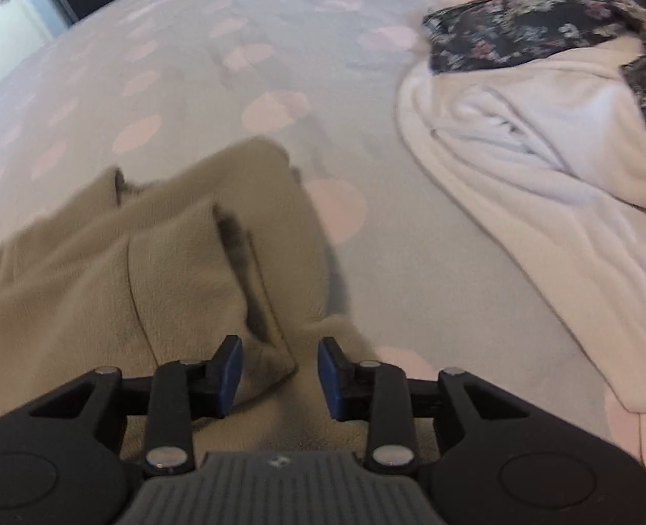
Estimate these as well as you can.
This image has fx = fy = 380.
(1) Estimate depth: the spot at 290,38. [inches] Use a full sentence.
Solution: Along the camera's viewing axis, the spot at 290,38 is 18.3 inches out.
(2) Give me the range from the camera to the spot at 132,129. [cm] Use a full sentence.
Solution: In camera coordinates, the spot at 132,129 has a depth of 43.1 centimeters.
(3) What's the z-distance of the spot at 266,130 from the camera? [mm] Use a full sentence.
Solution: Relative to the camera, the spot at 266,130 sits at a depth of 366 millimeters.
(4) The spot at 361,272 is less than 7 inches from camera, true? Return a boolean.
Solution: false
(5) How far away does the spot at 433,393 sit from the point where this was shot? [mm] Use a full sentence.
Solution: The camera is separated from the spot at 433,393 by 90 millimeters.
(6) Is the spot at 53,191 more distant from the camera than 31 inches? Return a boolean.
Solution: false
